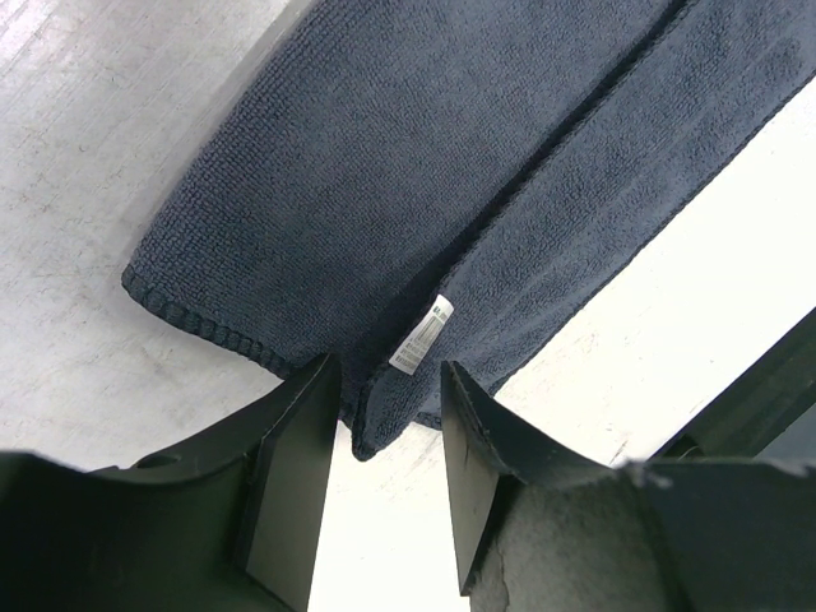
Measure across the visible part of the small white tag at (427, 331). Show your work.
Real size ≈ 2.8 cm
Opposite edges: (399, 369), (449, 303)
Size in pixels = √((449 - 399)² + (369 - 303)²) = 83 px
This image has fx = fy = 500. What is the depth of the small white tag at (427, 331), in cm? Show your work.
Distance from the camera = focal length × real size / size in pixels = 500 × 2.8 / 83 = 16.9 cm
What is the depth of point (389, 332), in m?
0.166
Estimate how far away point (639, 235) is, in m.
0.194
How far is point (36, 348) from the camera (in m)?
0.123
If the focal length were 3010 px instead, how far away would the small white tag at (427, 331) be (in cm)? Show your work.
Distance from the camera = focal length × real size / size in pixels = 3010 × 2.8 / 83 = 101.5 cm
